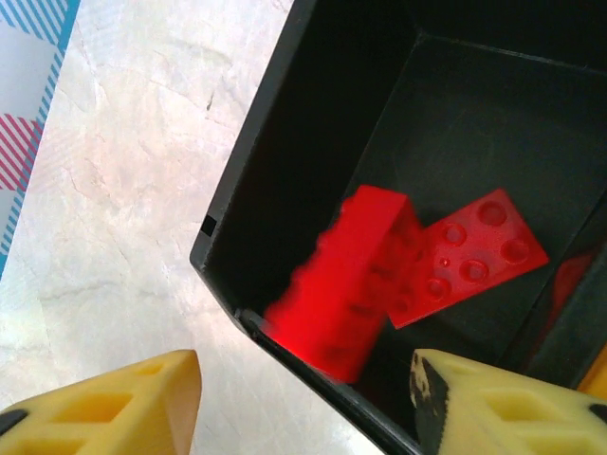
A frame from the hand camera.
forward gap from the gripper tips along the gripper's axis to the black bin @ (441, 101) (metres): 0.11
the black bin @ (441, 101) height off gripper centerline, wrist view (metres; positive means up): 0.05
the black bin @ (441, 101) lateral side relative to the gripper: right
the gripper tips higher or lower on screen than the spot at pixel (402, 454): higher
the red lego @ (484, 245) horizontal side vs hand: right
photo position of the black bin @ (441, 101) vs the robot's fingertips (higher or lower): higher
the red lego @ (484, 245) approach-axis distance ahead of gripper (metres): 0.06
